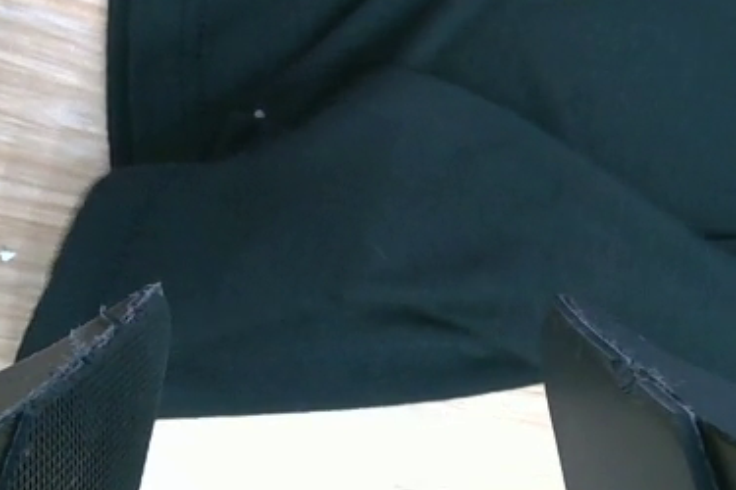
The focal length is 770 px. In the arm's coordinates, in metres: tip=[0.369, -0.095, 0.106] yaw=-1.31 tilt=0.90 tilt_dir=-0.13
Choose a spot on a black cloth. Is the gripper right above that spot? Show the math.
Black cloth: at (495, 24)
Spot straight below the gripper: (237, 259)
Offset right in the picture ≈ 0.092 m
Offset up in the picture ≈ 0.075 m
Picture right, in the arm's axes = (cos(yaw), sin(yaw)) = (cos(-1.31), sin(-1.31)) = (0.258, -0.966)
Picture up, in the arm's axes = (-sin(yaw), cos(yaw)) = (0.966, 0.258)
Move = offset right * picture right + offset up * picture up = 0.092 * (0.258, -0.966) + 0.075 * (0.966, 0.258) = (0.096, -0.070) m
Target = tip + move = (0.369, -0.095) + (0.096, -0.070) = (0.465, -0.165) m
Distance to move = sqrt(0.096^2 + (-0.070)^2) = 0.119 m
Lined up (within 0.02 m)? 0.119 >= 0.02, so no
